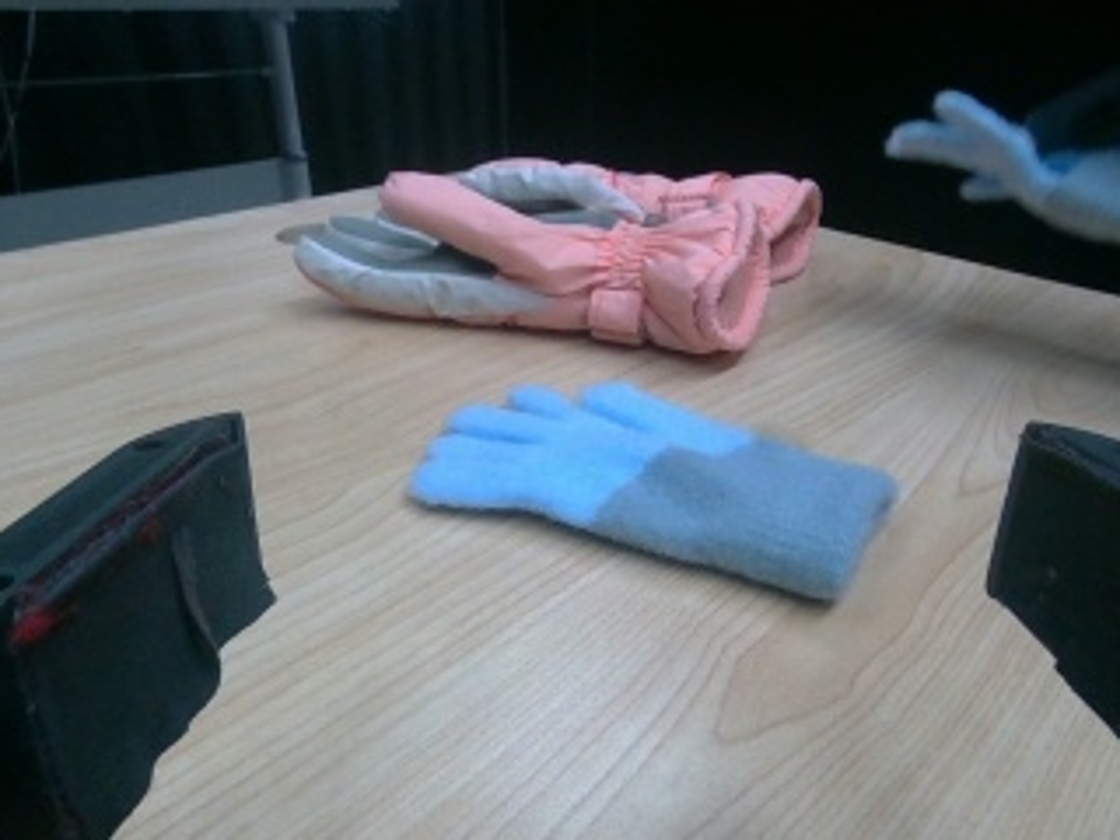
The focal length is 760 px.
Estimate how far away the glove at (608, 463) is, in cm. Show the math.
Physical size ≈ 13.2 cm
Edges: (451, 426), (873, 527)
Apparent size = √((873 - 451)² + (527 - 426)²) = 434 px
Depth = focal length · physical size / apparent size = 760 · 13.2 / 434 = 23.1 cm
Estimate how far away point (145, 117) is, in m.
1.859
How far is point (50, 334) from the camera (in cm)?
33.1
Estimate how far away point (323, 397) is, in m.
0.282
